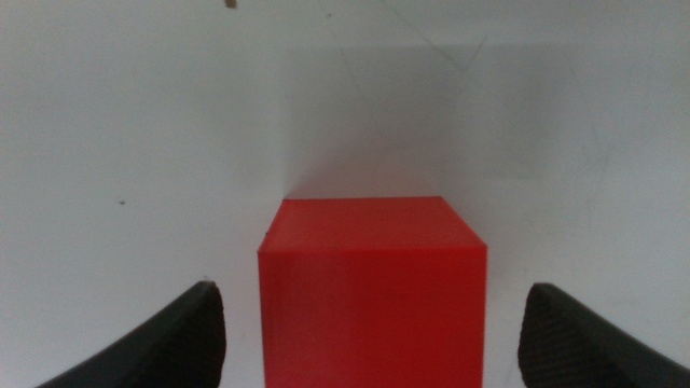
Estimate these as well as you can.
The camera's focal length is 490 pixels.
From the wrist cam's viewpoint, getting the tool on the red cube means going up.
